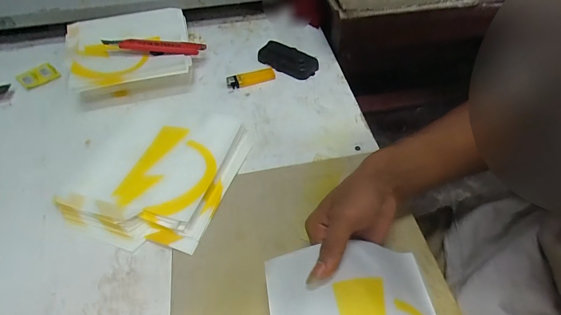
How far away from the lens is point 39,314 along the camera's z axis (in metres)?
0.333

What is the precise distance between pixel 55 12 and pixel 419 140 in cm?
63.9

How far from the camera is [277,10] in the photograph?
649 millimetres

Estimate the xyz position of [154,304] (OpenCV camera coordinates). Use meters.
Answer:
(-0.130, 0.152, 0.338)

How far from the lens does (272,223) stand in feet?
1.254

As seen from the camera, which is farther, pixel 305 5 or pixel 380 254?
pixel 305 5

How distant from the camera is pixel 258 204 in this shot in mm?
393

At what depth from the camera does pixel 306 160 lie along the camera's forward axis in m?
0.441

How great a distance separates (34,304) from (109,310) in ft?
0.259

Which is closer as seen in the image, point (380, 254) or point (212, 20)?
point (380, 254)

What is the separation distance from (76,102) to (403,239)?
502 millimetres

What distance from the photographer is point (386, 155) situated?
339mm

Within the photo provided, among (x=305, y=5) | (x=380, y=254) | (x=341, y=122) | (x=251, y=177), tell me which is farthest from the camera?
(x=305, y=5)

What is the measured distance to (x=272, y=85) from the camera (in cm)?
54.3

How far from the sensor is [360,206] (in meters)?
0.295

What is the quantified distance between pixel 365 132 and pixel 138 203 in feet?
1.040

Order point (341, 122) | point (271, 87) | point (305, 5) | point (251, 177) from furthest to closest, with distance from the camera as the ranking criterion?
point (305, 5) > point (271, 87) > point (341, 122) > point (251, 177)

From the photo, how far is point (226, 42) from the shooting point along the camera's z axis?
62.4 cm

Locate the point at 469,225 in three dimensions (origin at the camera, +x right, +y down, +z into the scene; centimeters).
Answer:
(24.9, 9.0, 43.1)

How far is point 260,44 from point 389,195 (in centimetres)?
40.1

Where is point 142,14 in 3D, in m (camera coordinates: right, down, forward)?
(-0.246, -0.256, 0.584)

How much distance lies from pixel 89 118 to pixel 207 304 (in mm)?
339

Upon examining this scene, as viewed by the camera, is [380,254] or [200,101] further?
[200,101]
